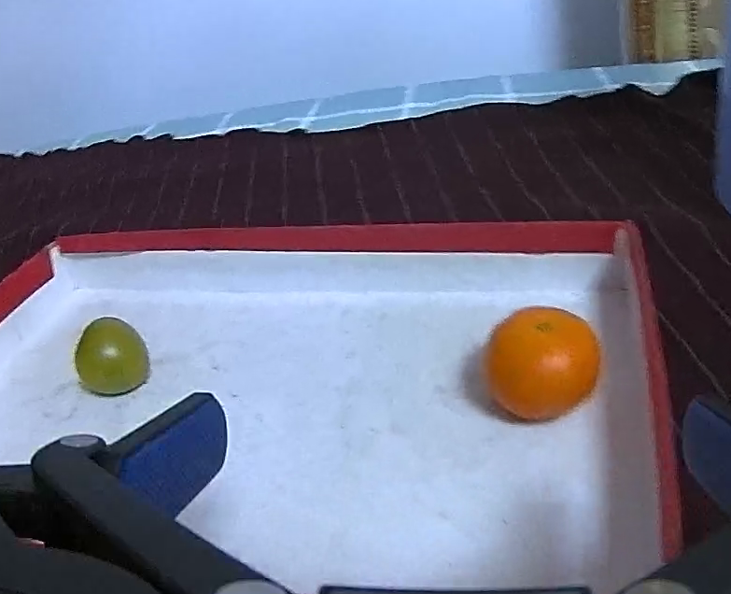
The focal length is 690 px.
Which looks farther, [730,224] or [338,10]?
[338,10]

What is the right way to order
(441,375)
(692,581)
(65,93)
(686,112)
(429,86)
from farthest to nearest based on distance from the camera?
(65,93) > (429,86) > (686,112) > (441,375) > (692,581)

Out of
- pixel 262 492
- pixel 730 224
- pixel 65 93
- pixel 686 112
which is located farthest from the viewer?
pixel 65 93

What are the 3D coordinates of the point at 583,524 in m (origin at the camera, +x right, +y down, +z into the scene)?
(0.066, 0.073, 0.204)

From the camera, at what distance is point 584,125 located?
47.6cm

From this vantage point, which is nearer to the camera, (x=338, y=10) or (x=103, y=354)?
(x=103, y=354)

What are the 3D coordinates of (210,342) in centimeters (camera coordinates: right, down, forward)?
(-7.4, 2.2, 32.7)

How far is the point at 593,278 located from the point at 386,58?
2.095 ft

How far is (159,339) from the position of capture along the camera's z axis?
0.338 metres

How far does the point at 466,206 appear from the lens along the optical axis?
40.4cm

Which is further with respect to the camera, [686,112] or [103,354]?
[686,112]

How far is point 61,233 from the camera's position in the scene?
0.476 meters

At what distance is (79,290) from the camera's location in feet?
1.256

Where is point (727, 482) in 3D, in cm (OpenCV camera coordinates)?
(5.7, 3.1, 9.9)

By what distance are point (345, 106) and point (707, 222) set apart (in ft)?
1.253

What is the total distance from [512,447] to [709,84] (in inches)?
15.98

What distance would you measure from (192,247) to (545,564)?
0.240m

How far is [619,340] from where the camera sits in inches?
10.45

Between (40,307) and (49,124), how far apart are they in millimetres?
800

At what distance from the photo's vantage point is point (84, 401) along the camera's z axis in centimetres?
30.6

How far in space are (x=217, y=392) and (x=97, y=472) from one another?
0.692ft

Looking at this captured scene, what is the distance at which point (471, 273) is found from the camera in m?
0.315

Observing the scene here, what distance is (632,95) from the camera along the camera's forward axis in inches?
19.58
